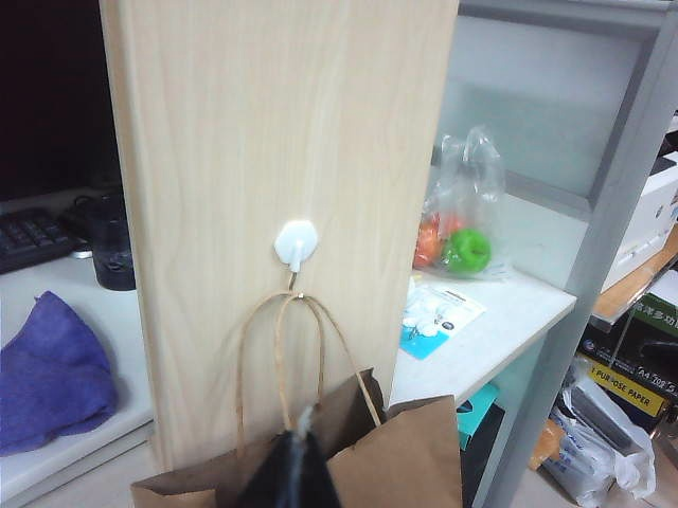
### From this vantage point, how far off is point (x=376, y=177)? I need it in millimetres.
approx. 327 millimetres

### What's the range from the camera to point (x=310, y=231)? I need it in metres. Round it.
approx. 0.31 metres

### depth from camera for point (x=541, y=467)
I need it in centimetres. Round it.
approx. 137 centimetres

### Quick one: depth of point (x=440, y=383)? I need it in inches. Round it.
approx. 24 inches

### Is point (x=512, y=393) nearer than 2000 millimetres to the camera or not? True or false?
true

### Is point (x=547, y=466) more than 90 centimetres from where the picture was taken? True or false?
true

